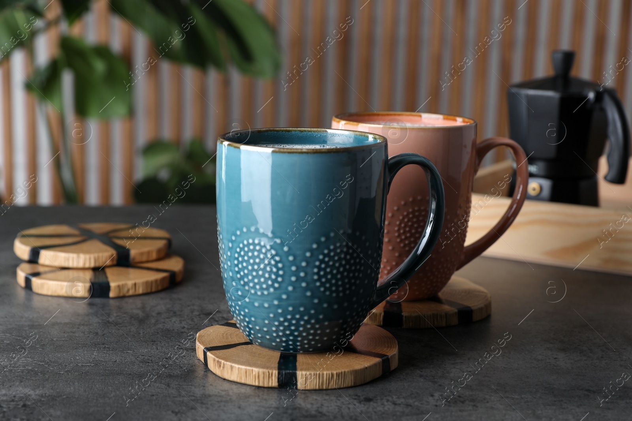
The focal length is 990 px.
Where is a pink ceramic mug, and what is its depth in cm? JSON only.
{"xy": [458, 189], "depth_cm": 59.3}
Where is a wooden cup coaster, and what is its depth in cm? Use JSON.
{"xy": [300, 365], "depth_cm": 50.8}
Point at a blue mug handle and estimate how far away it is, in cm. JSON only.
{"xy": [428, 230], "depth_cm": 54.0}
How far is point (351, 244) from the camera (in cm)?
50.9
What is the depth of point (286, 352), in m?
0.53
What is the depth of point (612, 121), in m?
0.80
